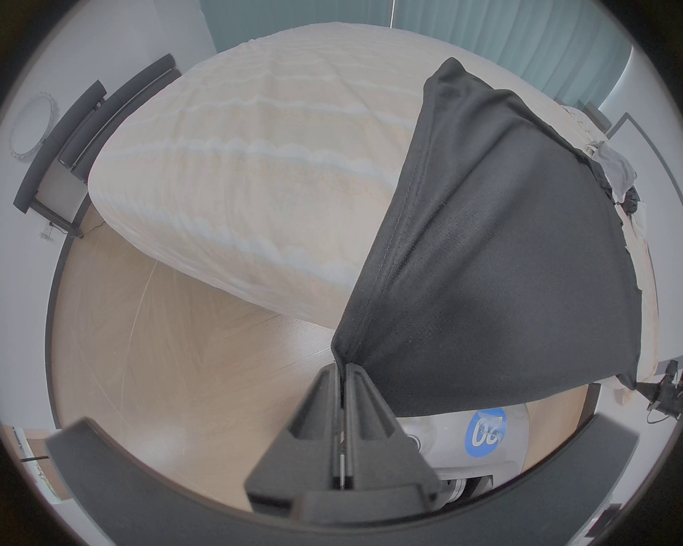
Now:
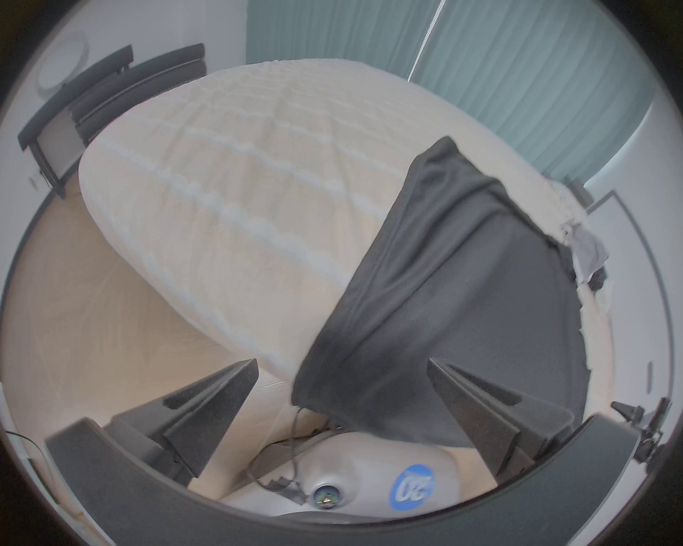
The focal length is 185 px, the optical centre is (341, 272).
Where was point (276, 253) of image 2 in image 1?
[315, 168]
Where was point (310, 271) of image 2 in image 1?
[355, 176]
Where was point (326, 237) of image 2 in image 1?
[362, 147]
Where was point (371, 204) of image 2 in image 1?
[397, 117]
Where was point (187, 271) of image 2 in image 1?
[222, 210]
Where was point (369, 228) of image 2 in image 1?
[402, 135]
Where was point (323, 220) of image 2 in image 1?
[354, 134]
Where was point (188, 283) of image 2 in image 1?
[225, 222]
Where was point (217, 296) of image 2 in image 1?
[259, 224]
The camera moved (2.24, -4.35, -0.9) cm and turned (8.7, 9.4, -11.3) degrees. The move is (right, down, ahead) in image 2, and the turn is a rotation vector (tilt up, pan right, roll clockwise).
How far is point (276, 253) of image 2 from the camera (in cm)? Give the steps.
Same point in image 1: (315, 168)
Lens distortion: too large to triangulate
Depth by eye ~ 13.0 cm
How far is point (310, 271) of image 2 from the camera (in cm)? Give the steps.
Same point in image 1: (355, 176)
Lens distortion: too large to triangulate
Depth by eye ~ 13.1 cm
